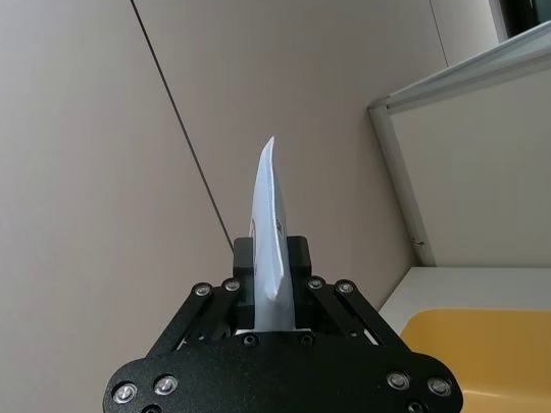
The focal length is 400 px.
nearer item, the spot at pixel column 173, row 182 vs the spot at pixel column 60, row 340: the spot at pixel column 60, row 340
the spot at pixel column 378, row 62 depth (from camera): 84.8 centimeters
closer: the spot at pixel column 169, row 206 or the spot at pixel column 327, row 34: the spot at pixel column 169, row 206
